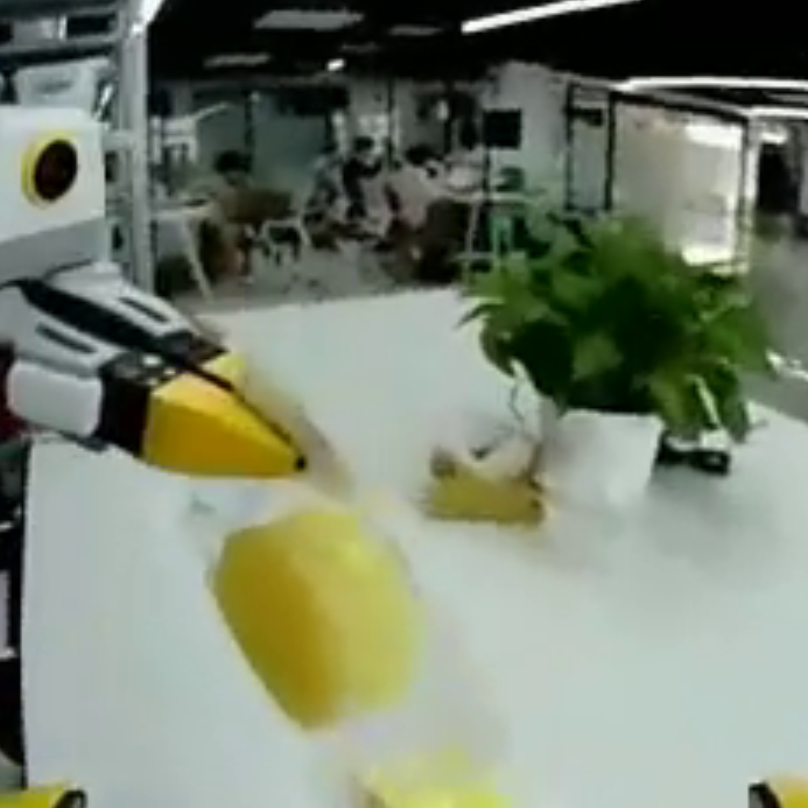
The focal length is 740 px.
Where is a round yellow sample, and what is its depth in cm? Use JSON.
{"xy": [316, 599], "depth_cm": 23.0}
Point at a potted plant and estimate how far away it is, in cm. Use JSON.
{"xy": [634, 344], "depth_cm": 75.5}
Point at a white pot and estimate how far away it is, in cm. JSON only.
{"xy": [596, 452], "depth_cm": 83.0}
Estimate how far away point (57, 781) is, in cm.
46.6
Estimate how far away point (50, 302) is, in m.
0.246
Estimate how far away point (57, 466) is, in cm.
96.7
